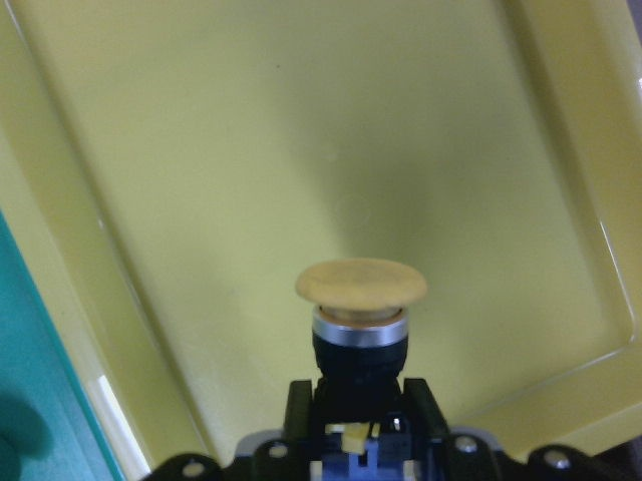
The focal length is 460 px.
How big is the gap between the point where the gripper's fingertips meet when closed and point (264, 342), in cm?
7.4

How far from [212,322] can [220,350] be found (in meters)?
0.01

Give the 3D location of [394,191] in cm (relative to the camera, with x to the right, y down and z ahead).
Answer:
(3.2, -2.1, 21.7)

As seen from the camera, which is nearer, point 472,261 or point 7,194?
point 7,194

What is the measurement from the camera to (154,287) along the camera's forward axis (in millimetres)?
215

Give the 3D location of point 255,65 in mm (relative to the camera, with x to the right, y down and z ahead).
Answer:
(-32, -78, 210)

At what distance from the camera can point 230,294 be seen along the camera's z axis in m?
0.22

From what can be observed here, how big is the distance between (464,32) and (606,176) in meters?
0.09

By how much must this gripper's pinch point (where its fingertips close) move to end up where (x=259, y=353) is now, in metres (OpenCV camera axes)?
(-0.043, -0.005, 0.061)

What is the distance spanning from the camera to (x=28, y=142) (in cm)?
19.0

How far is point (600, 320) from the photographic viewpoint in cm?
22.7

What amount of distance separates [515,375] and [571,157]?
0.355 ft

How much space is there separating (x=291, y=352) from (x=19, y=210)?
0.13m

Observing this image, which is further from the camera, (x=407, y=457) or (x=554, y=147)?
(x=554, y=147)

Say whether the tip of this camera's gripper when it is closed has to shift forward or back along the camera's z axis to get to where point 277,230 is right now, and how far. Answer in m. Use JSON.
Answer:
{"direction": "forward", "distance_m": 0.056}

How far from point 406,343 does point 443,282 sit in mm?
87

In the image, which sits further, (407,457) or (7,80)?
(7,80)

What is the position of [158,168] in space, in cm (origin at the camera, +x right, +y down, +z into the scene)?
(-7.7, -3.1, 21.1)

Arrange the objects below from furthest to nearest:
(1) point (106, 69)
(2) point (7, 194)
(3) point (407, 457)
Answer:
(1) point (106, 69), (2) point (7, 194), (3) point (407, 457)

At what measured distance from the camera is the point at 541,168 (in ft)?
0.72

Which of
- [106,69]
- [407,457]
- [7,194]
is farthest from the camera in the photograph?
[106,69]

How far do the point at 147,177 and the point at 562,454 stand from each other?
188 mm

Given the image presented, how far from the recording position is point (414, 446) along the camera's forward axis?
12.9cm

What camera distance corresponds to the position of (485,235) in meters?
0.22

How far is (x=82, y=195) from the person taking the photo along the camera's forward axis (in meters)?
0.21

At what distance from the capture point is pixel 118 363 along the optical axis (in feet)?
0.64

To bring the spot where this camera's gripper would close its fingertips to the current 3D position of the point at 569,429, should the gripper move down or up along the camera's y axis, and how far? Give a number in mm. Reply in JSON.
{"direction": "down", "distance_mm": 25}
